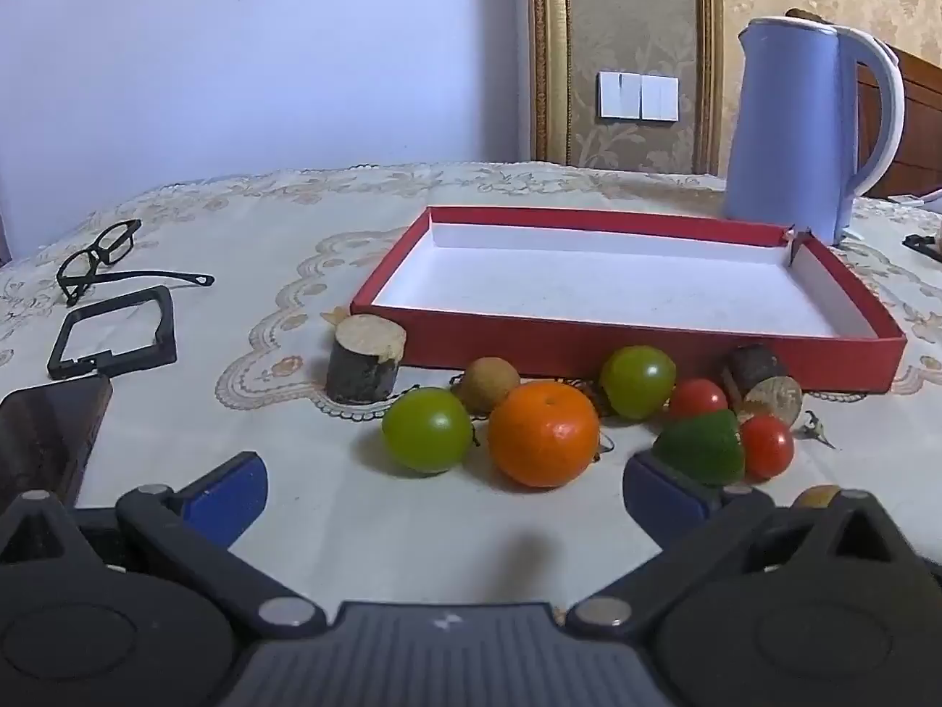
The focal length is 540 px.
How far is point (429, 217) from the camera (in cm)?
43.2
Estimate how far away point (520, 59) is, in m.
0.95
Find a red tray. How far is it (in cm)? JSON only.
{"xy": [606, 283], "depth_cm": 36.8}
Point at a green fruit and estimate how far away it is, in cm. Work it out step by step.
Pixel: (427, 431)
Edge pixels: (405, 392), (449, 470)
Size in the image = √((449 − 405)² + (470 − 392)²) = 90 px
Actual size ≈ 3.5 cm
Depth = focal length × actual size ÷ size in the image = 540 × 3.5 ÷ 90 = 21.0 cm
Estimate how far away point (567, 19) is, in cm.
85.0
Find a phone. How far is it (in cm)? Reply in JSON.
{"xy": [12, 469], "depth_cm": 19.0}
